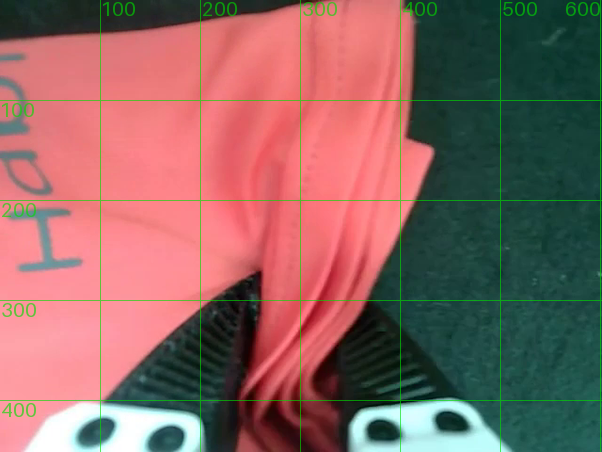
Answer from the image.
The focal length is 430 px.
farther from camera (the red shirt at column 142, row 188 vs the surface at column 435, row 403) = the red shirt at column 142, row 188
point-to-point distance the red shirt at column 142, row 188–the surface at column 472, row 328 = 10.5 cm
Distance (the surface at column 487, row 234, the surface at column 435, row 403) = 6.1 cm
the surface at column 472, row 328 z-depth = 13.0 cm
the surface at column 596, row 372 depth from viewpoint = 13.2 cm
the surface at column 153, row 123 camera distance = 11.6 cm
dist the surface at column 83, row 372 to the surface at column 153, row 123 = 7.3 cm
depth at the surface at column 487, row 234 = 12.5 cm
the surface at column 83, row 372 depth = 12.3 cm
